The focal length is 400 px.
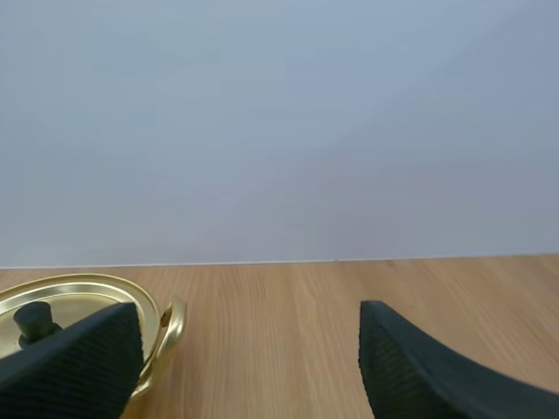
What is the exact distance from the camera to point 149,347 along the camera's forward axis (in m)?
0.266

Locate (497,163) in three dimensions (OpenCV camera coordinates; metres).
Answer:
(0.273, -0.058, 0.481)

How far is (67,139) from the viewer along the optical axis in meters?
0.437

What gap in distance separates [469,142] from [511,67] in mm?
92

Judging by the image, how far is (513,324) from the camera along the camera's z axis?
1.305 feet

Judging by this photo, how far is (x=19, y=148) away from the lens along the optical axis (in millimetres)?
440

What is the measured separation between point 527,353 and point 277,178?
0.317 metres

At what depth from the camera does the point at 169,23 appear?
388 millimetres

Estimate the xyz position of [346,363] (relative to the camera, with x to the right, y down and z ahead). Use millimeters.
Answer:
(61, 141, 352)

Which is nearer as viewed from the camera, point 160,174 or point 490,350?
point 490,350

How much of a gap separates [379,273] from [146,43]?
0.363 meters

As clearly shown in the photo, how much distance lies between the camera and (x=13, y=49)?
1.285 ft

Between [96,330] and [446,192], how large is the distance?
0.479 metres

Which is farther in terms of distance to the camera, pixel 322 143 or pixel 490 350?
pixel 322 143

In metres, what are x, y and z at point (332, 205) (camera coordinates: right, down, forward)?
(0.066, -0.005, 0.496)

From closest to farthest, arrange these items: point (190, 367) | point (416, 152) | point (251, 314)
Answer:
point (190, 367) → point (251, 314) → point (416, 152)

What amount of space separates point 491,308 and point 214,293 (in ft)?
1.010

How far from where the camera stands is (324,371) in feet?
1.132

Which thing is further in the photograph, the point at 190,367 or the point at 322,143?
the point at 322,143

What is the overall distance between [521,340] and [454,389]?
38.9 cm

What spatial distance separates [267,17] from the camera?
390 millimetres

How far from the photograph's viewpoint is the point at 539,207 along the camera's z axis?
0.516m

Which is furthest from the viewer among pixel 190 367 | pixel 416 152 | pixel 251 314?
pixel 416 152
